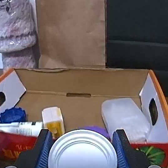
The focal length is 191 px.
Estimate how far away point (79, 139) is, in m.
0.11
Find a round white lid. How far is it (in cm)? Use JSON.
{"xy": [82, 163], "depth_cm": 9.8}
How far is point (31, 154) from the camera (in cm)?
8.7
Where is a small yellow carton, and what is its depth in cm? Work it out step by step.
Location: (52, 118)
Endpoints: (43, 125), (63, 121)
Size in the image = √((63 - 43)² + (125 - 121)²) = 20 px
Real size ≈ 3.2 cm
Depth = focal length · real size / size in the image = 191 · 3.2 / 20 = 30.6 cm
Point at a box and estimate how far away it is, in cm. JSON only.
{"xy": [160, 98], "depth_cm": 28.9}
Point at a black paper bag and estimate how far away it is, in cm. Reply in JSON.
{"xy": [161, 22], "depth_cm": 36.4}
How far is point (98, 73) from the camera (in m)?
0.41
